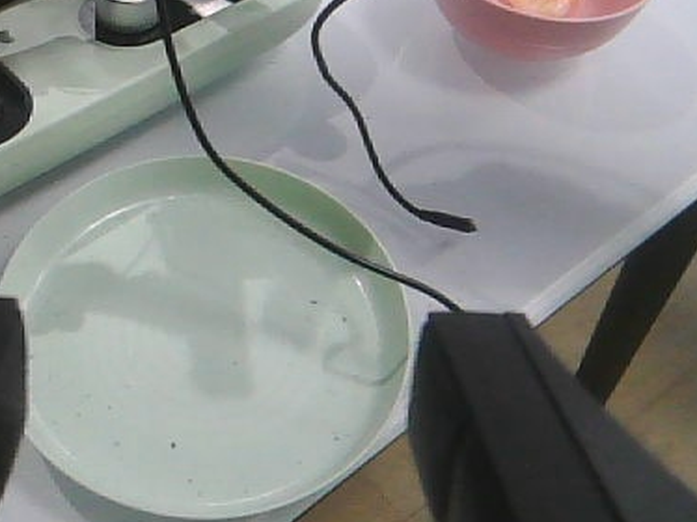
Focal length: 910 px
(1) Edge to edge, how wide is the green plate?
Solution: about 7.0 inches
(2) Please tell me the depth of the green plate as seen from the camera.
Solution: about 15.9 inches
